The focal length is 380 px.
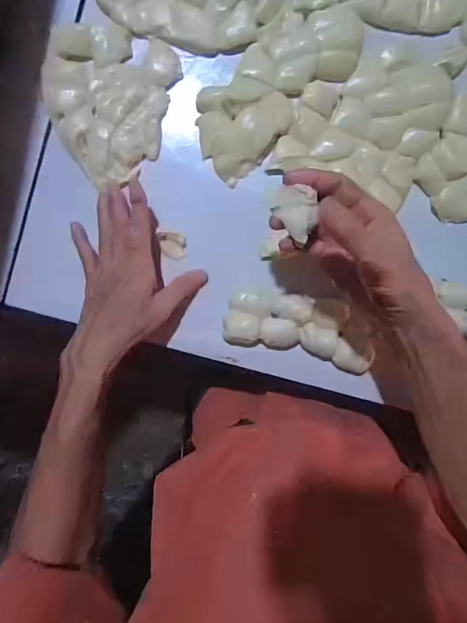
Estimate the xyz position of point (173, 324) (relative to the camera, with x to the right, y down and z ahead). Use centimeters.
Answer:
(-6.3, 1.1, 40.4)

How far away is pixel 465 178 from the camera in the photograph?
0.388m

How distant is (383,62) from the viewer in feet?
1.233

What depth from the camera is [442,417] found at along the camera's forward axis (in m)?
0.317

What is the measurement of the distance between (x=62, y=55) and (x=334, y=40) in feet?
0.937

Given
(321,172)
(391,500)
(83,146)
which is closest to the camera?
(321,172)

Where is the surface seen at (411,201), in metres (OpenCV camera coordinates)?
(0.245, -0.154, 0.514)

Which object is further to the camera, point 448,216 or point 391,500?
point 448,216

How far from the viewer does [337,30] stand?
14.42 inches

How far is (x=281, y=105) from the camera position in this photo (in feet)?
1.227

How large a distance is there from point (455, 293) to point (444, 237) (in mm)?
137

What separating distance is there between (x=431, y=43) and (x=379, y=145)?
0.399 ft

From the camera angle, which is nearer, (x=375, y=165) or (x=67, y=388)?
(x=67, y=388)

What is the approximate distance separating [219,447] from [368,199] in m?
0.291

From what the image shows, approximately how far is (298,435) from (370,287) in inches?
7.82

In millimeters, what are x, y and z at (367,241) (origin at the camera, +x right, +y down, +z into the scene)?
(94, -51, 267)

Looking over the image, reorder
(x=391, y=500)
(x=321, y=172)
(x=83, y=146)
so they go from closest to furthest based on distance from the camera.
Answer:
(x=321, y=172)
(x=391, y=500)
(x=83, y=146)

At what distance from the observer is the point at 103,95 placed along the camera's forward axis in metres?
0.375

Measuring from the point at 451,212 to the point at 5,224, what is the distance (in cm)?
48.0

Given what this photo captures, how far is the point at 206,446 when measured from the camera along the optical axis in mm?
431

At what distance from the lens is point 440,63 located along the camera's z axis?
14.68 inches

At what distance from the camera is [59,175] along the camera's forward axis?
0.395 meters

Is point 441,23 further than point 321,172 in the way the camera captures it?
Yes
